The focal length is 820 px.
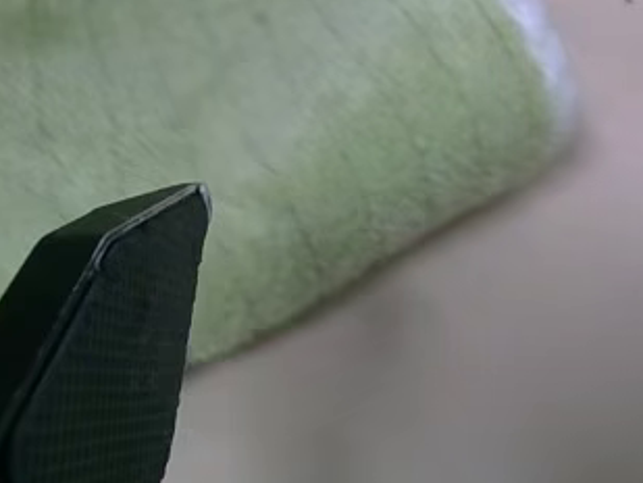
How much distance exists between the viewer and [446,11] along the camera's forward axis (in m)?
0.157

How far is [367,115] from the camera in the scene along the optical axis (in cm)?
15.4

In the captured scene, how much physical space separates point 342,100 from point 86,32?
60 mm

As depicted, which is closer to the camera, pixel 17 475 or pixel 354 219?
pixel 17 475

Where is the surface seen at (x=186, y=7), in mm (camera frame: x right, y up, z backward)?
(-29, 51, -179)

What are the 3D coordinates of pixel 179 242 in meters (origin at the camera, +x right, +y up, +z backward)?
(-0.016, 0.000, -0.097)

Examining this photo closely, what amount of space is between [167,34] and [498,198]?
78 mm

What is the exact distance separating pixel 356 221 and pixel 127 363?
7.7 centimetres

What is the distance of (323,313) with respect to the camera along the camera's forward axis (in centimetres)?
14.9

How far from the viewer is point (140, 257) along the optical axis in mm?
84

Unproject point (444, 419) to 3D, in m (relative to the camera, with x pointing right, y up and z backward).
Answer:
(0.021, -0.030, -0.140)

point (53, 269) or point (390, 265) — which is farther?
point (390, 265)

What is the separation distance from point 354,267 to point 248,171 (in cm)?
2.6

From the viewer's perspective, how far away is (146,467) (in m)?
0.085

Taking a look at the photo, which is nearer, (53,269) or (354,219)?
(53,269)

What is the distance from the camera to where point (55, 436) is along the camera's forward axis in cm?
6.7

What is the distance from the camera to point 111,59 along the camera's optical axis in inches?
6.79

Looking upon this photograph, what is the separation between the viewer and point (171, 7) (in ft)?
0.589

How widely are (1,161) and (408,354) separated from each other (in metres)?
0.084

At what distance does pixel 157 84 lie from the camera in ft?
0.551
